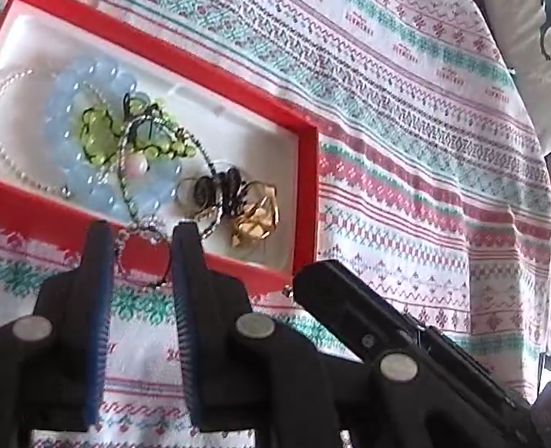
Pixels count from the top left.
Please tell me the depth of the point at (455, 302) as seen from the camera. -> Its depth is about 45.0 cm.
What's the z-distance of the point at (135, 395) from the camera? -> Somewhere near 22.1 cm.
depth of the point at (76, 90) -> It's roughly 18.3 cm from the lens.
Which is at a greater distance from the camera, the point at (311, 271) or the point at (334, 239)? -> The farther one is the point at (334, 239).
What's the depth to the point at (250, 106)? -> Around 24.9 cm.
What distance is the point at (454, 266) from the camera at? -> The depth is 46.0 cm.
